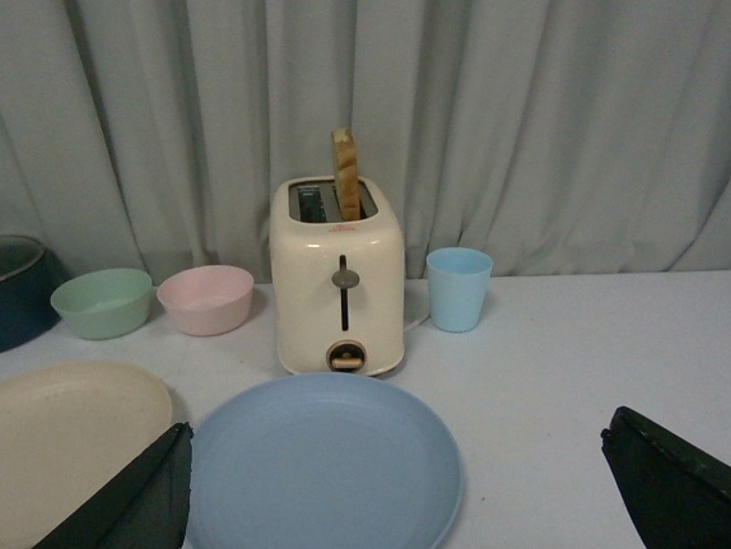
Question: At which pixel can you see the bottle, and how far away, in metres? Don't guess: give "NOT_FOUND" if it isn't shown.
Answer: NOT_FOUND

